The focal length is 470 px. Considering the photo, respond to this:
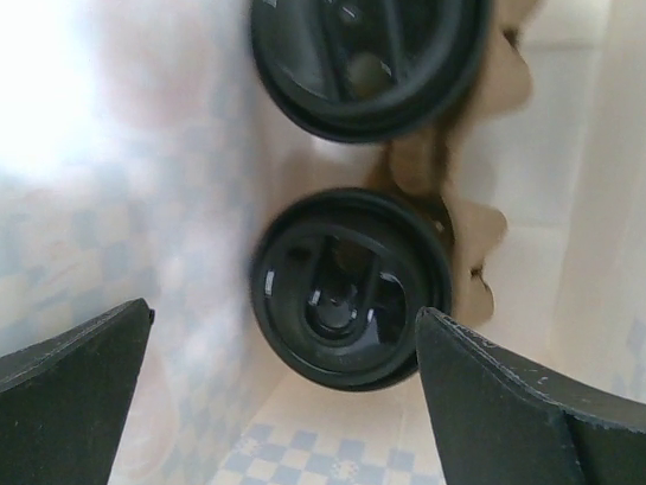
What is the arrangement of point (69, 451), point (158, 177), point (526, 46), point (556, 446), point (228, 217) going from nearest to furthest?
point (556, 446) → point (69, 451) → point (158, 177) → point (228, 217) → point (526, 46)

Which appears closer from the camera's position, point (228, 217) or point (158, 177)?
point (158, 177)

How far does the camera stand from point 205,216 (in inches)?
6.98

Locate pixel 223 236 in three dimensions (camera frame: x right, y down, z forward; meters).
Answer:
(-0.041, -0.002, 0.191)

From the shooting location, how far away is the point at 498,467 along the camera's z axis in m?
0.088

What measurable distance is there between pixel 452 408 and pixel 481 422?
1.9cm

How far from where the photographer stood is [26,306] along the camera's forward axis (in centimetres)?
11.0

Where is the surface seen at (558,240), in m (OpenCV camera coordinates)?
(0.135, -0.001, 0.272)

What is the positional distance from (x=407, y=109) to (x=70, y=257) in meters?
0.114

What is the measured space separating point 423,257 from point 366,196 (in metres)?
0.031

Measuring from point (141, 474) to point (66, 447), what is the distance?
0.228 feet

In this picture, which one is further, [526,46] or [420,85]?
[526,46]

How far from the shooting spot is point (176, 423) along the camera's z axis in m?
0.171

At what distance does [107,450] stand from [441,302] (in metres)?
0.122

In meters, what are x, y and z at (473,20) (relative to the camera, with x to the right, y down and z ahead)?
(0.048, -0.070, 0.151)

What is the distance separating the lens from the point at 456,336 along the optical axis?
11.7cm

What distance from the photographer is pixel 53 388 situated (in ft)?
0.294

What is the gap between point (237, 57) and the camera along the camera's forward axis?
179mm

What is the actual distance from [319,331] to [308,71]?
0.101 metres

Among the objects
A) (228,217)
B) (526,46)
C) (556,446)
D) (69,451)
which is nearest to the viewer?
(556,446)

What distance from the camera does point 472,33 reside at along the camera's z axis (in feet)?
0.501

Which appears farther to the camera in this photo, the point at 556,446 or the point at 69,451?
the point at 69,451

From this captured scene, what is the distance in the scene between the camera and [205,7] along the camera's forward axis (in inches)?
6.16
